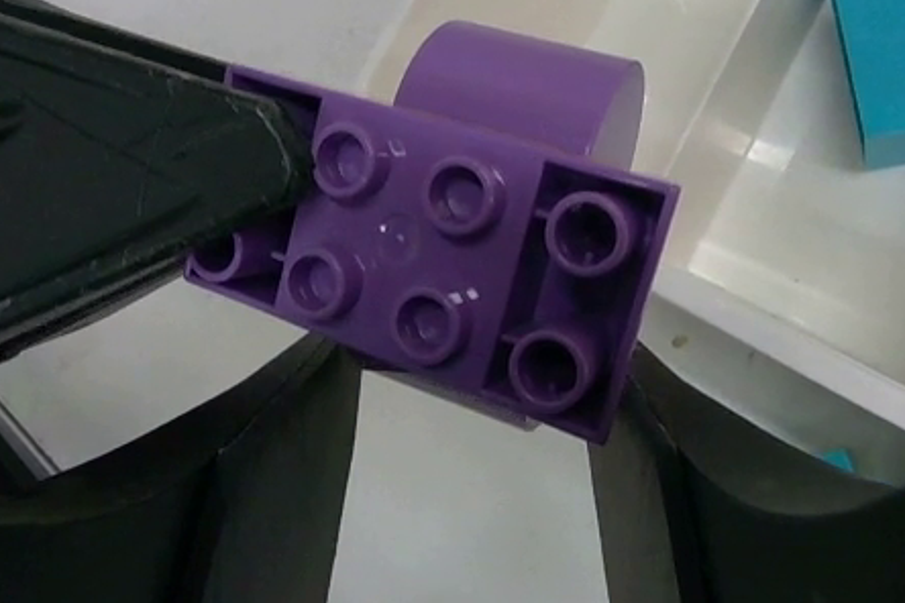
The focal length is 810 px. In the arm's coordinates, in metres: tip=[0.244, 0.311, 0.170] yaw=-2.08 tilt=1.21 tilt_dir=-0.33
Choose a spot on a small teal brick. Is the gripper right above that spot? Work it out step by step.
Small teal brick: at (903, 108)
Going straight down, the gripper lands at: (469, 329)
Gap right in the picture ≈ 0.082 m
Gap up in the picture ≈ 0.070 m
Picture right, in the arm's axes = (cos(yaw), sin(yaw)) = (cos(-2.08), sin(-2.08)) = (-0.487, -0.873)
Picture up, in the arm's axes = (-sin(yaw), cos(yaw)) = (0.873, -0.487)
Move = gap right × picture right + gap up × picture up = 0.082 × (-0.487, -0.873) + 0.070 × (0.873, -0.487) = (0.021, -0.106) m
Target = tip + move = (0.244, 0.311) + (0.021, -0.106) = (0.265, 0.205) m
Length of the move = √(0.021² + (-0.106)²) = 0.108 m
Lined up (within 0.02 m)? 0.108 ≥ 0.02, so no
